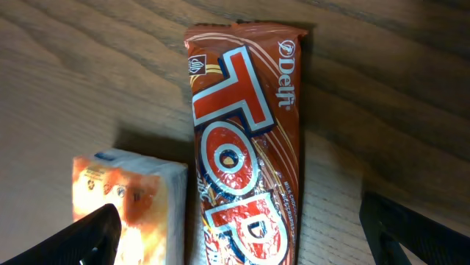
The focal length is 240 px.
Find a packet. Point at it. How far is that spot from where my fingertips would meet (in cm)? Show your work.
Where the fingertips would meet: pixel (232, 219), depth ~ 9.5 cm
Packet: pixel (244, 61), depth ~ 9.3 cm
Forward = object depth - fingertip depth = 9.3 - 9.5 = -0.2 cm
Right of the fingertips ~ 0.5 cm
Down from the fingertips ~ -6.2 cm
Straight-line distance = sqrt(forward**2 + right**2 + down**2) = sqrt((-0.2)**2 + 0.5**2 + (-6.2)**2) = 6.2 cm
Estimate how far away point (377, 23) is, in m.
0.092
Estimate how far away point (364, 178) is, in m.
0.102
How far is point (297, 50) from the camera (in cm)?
9.0
